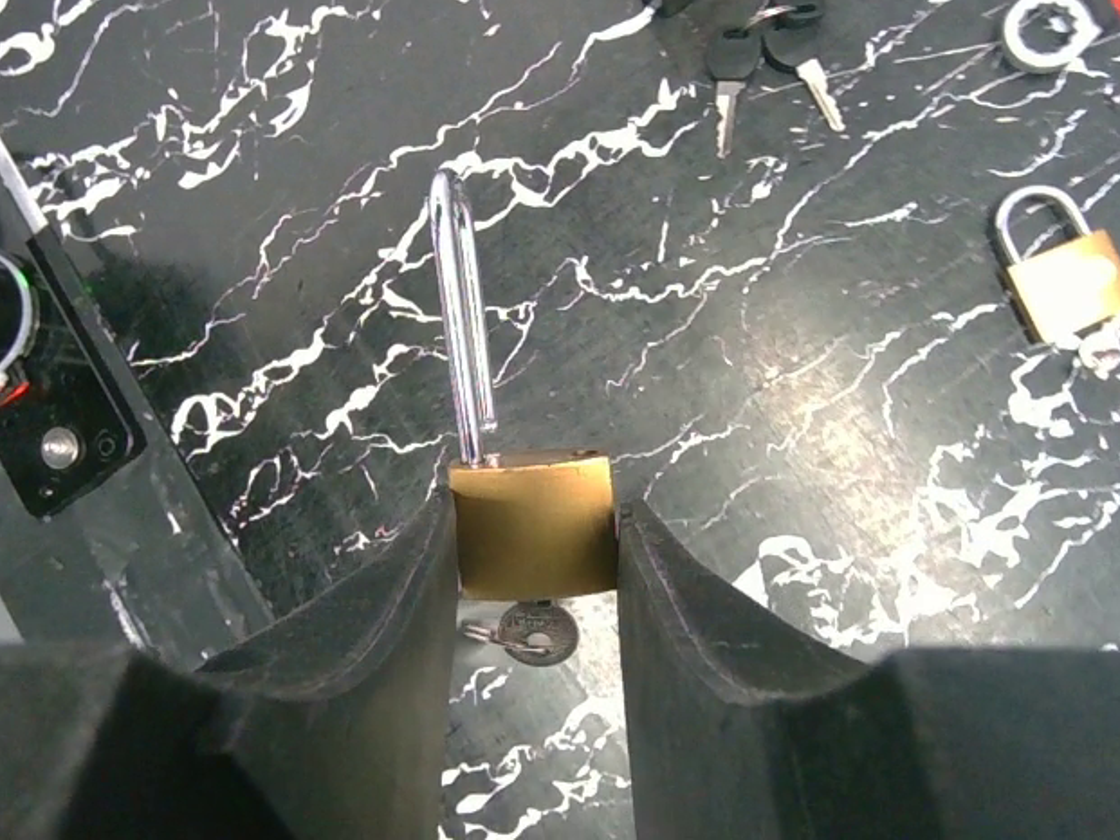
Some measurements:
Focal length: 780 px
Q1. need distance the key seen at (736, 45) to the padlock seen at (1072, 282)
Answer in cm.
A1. 16.0 cm

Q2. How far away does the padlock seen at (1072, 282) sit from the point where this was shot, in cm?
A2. 28.7 cm

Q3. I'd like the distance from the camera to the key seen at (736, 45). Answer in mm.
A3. 322 mm

